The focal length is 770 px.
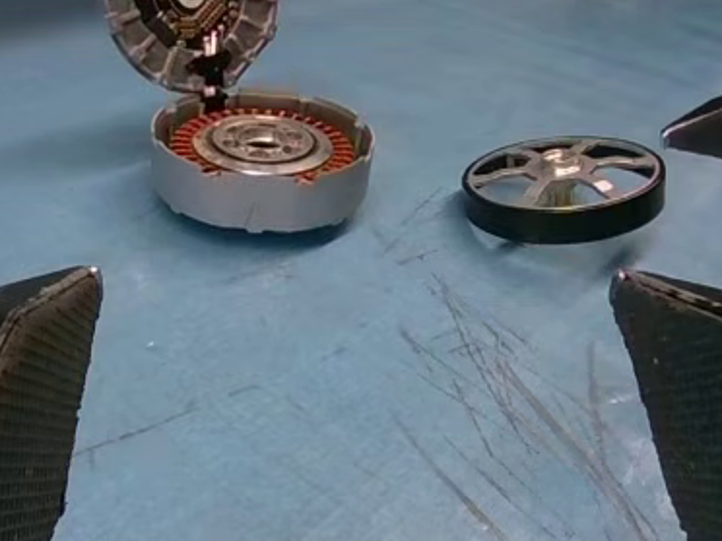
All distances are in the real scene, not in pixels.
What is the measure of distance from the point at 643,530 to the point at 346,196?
156 mm

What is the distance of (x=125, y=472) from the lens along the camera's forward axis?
7.97 inches

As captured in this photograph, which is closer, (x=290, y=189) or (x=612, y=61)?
(x=290, y=189)

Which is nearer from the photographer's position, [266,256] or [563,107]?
[266,256]

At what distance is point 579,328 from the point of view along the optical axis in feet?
0.938

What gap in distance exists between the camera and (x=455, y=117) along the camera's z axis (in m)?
0.436

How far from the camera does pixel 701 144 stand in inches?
9.14

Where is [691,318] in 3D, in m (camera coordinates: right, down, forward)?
(0.038, 0.005, 0.091)

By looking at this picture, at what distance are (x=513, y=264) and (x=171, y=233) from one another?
0.137 m

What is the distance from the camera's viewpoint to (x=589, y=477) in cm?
22.7

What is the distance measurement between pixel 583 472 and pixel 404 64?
33.8 cm

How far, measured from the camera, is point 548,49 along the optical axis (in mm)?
574

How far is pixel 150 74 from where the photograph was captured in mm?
325

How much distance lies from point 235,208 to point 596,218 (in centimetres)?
13.8

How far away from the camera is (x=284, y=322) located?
26.5 centimetres

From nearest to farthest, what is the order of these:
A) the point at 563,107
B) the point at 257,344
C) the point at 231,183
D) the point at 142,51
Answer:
the point at 257,344, the point at 231,183, the point at 142,51, the point at 563,107

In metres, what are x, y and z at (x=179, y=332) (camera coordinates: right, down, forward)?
(-0.060, 0.021, 0.252)

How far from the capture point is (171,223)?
0.307 m

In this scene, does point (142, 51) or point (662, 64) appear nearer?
point (142, 51)

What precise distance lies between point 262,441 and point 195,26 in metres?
0.206

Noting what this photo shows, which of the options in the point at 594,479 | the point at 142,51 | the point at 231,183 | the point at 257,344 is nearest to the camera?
the point at 594,479

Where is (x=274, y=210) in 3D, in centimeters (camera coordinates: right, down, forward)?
(-3.3, -2.3, 28.9)

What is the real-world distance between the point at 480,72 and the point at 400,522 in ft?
1.204
